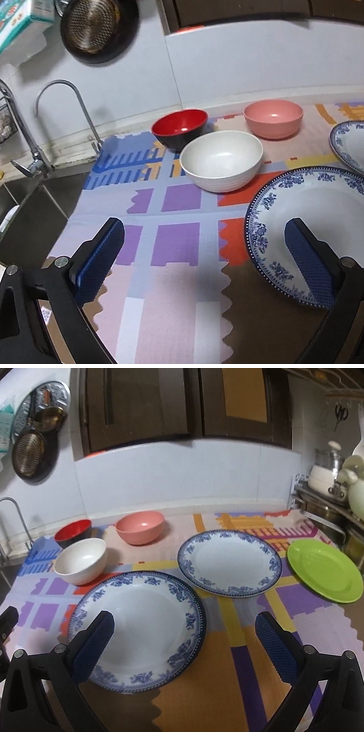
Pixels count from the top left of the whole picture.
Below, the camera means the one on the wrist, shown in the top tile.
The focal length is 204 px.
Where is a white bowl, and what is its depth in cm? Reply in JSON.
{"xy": [221, 164], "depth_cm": 34.1}
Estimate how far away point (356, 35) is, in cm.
35.1
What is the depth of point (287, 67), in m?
0.431
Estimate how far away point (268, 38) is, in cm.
39.3
